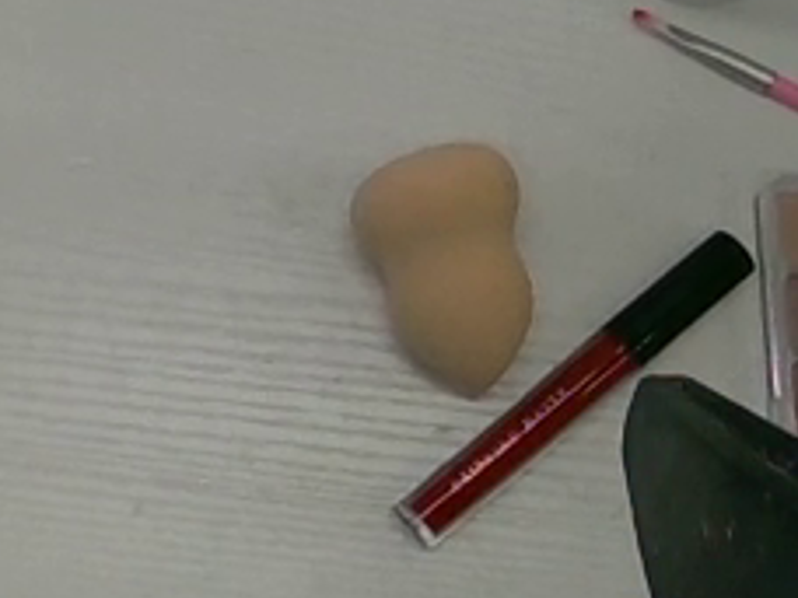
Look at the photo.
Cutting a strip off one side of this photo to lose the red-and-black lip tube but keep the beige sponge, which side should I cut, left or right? right
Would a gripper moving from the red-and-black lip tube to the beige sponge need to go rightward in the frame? no
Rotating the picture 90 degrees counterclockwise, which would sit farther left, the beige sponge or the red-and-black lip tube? the beige sponge
